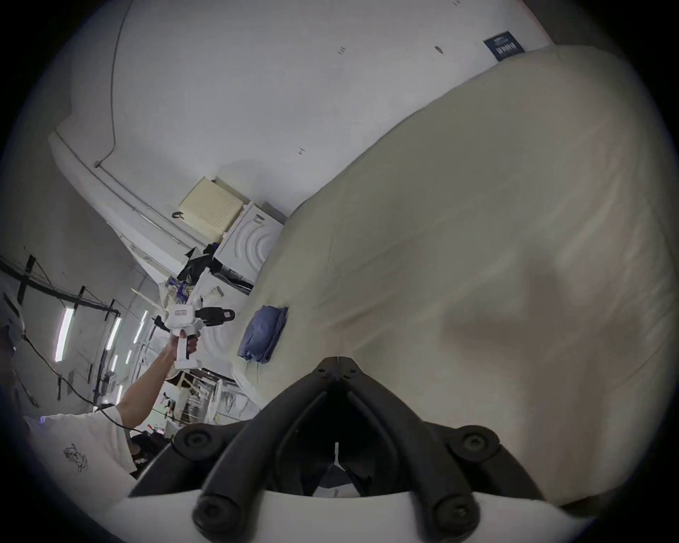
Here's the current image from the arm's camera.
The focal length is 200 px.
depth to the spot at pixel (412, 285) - 26.7 cm
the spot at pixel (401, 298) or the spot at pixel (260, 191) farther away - The spot at pixel (260, 191)
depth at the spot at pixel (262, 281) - 104.7 cm
